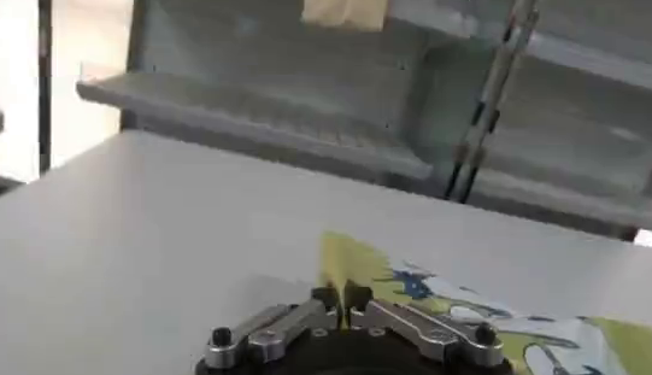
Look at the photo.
distance from camera to the surface at (x=0, y=93) = 1.51 metres
distance the surface at (x=252, y=100) to the surface at (x=647, y=115) = 1.38 metres
camera range to the surface at (x=421, y=160) = 1.13 metres
depth of the surface at (x=127, y=159) = 0.42 metres
